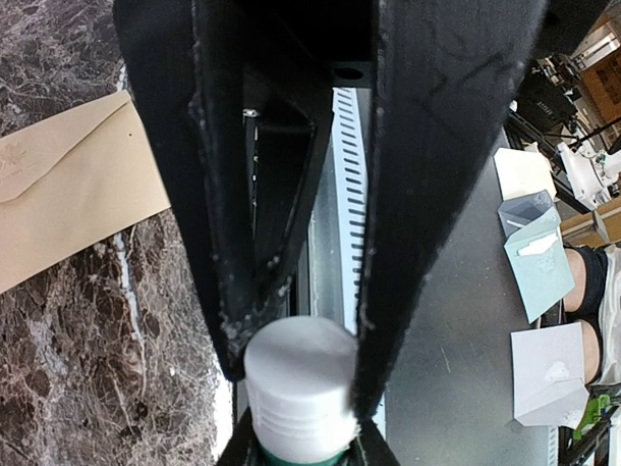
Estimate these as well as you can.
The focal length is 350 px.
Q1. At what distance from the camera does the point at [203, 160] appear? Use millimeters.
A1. 48 millimeters.

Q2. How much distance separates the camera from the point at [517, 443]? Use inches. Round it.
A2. 13 inches.

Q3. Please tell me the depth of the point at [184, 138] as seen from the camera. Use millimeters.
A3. 47 millimeters.

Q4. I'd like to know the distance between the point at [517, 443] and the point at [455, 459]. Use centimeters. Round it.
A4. 13 centimeters.

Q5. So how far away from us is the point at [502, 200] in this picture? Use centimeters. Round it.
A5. 48 centimeters.

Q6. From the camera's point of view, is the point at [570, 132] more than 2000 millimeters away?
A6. Yes.

